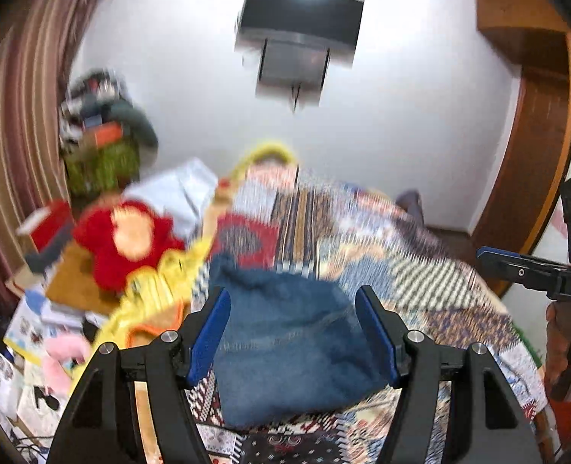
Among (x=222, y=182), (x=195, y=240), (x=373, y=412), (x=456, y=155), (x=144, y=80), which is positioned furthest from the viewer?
(x=456, y=155)

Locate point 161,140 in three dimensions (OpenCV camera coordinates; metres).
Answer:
(-0.907, -0.656, 1.432)

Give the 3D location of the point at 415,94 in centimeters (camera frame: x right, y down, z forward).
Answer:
(93.1, -100.3, 128.2)

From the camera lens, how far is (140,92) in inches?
47.44

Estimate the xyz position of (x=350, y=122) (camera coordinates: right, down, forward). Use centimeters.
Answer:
(44.3, -75.4, 143.4)

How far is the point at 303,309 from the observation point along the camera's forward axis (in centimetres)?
34.5

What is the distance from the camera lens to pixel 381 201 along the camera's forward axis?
2.987ft

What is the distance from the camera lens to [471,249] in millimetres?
1853

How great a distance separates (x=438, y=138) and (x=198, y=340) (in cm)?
203.0

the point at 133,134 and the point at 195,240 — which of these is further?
the point at 133,134

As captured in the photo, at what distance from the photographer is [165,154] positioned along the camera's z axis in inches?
58.77

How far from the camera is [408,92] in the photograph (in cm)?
127.9

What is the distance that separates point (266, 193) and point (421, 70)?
152.9cm

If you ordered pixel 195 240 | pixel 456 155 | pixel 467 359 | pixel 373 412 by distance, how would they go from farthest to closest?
1. pixel 456 155
2. pixel 195 240
3. pixel 373 412
4. pixel 467 359

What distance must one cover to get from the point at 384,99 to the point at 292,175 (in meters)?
1.089

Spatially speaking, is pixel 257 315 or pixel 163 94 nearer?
pixel 257 315

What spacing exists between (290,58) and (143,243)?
1305mm

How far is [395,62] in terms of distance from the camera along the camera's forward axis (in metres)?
1.160

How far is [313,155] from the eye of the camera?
157.1cm

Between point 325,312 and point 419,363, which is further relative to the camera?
point 325,312

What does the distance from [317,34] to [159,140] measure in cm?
129.4

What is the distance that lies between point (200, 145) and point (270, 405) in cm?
161.0

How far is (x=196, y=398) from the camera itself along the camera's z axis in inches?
10.48
